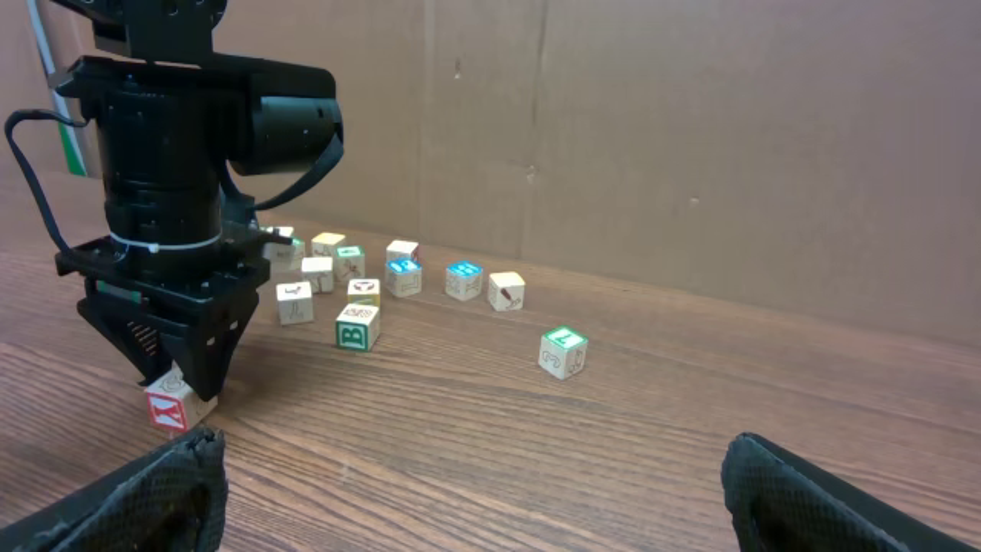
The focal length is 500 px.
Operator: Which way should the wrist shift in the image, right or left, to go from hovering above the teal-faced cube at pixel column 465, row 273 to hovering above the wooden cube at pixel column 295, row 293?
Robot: left
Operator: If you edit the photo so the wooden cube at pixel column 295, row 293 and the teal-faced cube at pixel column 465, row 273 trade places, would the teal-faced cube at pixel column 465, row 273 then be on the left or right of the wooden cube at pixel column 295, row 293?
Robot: left
